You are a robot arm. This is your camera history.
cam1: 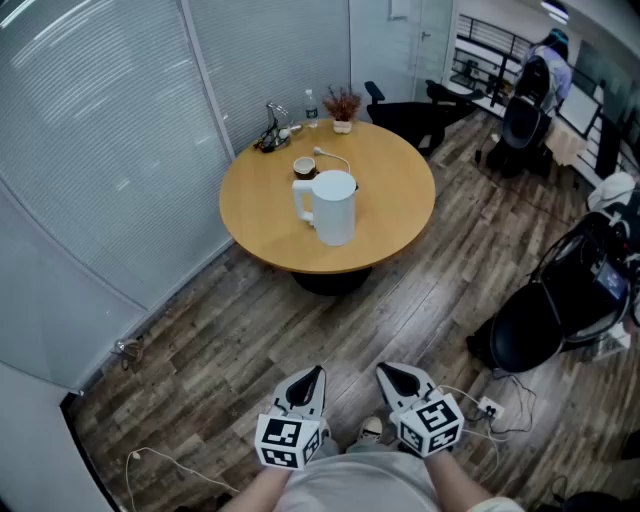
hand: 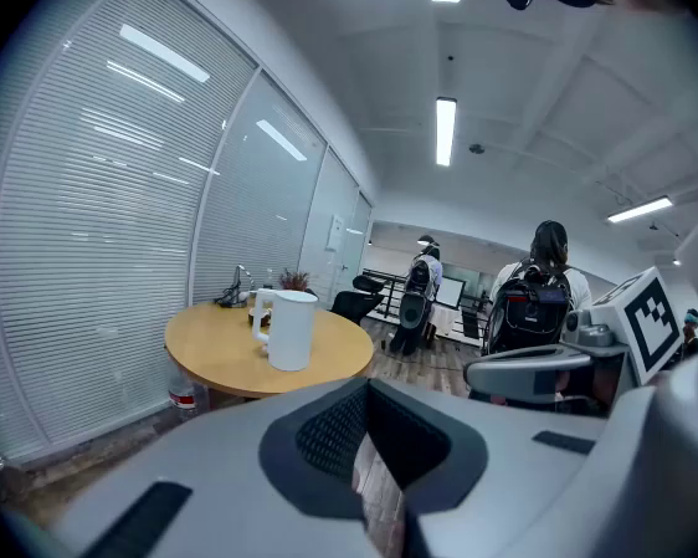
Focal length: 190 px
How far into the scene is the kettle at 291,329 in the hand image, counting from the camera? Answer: 55 centimetres
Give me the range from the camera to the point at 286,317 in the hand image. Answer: 55 centimetres
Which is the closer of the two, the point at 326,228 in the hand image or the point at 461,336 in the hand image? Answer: the point at 326,228 in the hand image
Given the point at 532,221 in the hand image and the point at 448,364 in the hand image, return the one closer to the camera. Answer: the point at 448,364 in the hand image
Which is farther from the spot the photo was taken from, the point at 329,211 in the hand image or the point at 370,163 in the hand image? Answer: the point at 370,163 in the hand image
